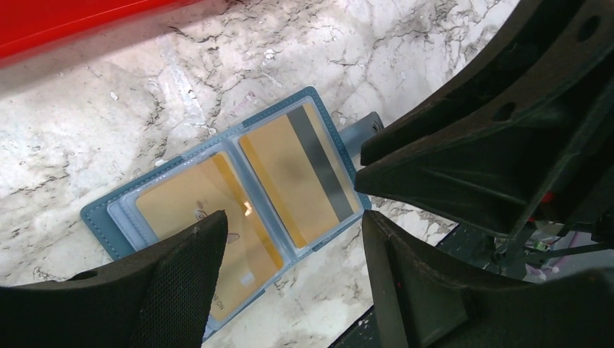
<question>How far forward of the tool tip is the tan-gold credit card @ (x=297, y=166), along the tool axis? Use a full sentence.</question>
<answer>The forward offset of the tan-gold credit card @ (x=297, y=166) from the gripper's fingertips along the approach axis is 6.0 cm.</answer>
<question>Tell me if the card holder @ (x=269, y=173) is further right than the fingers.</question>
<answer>no</answer>
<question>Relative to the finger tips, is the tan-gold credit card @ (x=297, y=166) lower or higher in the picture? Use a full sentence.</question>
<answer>In the picture, the tan-gold credit card @ (x=297, y=166) appears higher than the finger tips.</answer>
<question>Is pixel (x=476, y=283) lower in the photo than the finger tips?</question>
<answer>Yes.</answer>
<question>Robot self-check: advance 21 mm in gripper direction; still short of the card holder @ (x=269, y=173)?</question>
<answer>yes</answer>
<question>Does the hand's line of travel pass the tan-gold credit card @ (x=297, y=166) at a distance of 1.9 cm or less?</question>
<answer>no</answer>
